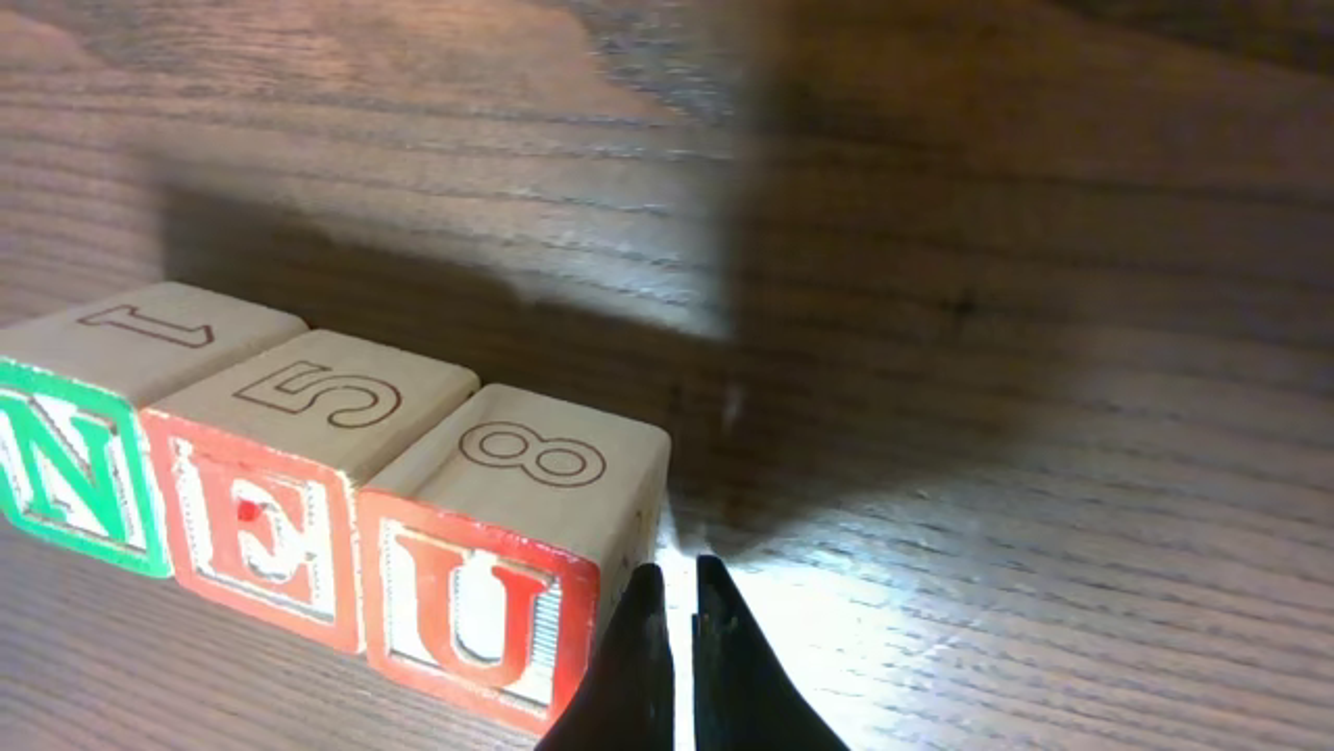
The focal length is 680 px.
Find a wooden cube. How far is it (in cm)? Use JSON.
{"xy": [280, 430], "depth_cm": 8.1}
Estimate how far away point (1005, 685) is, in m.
0.098
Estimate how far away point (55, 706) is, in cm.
18.1
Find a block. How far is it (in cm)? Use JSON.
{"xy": [99, 357], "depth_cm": 8.7}
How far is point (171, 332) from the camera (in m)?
0.095
